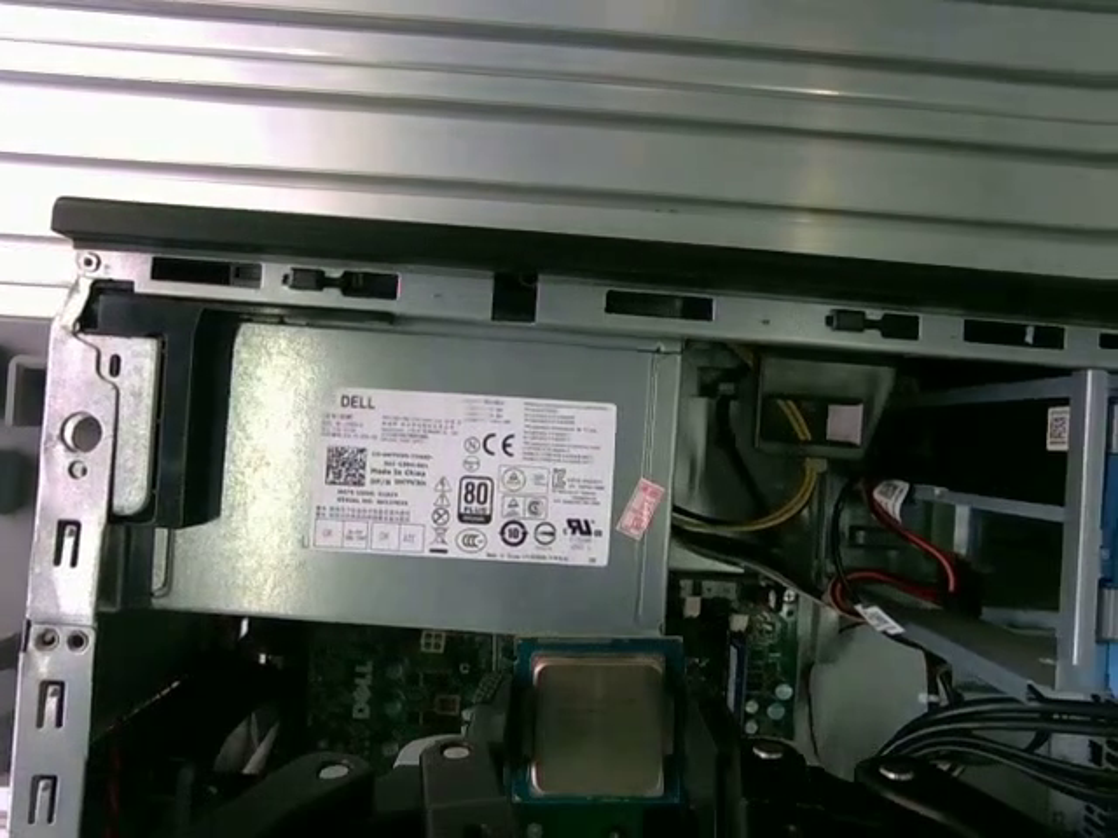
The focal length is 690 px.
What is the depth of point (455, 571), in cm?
18.0
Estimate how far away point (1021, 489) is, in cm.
20.9
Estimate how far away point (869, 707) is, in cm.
33.9
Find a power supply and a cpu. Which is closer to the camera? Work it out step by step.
Power supply: at (421, 480), depth ~ 18.0 cm
Cpu: at (600, 721), depth ~ 14.9 cm
Depths: 14.9 < 18.0
Closer to the camera: cpu
